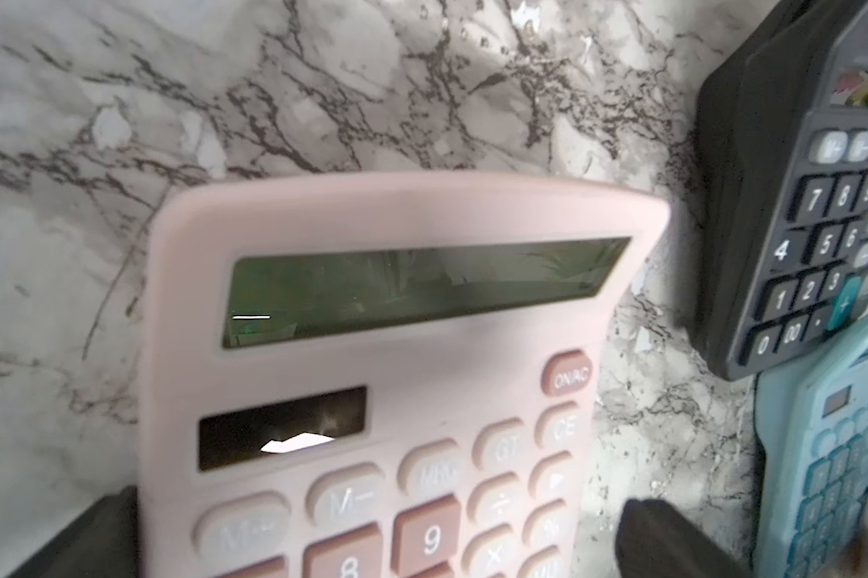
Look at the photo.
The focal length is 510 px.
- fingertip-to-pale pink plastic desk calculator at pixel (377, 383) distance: 2.4 centimetres
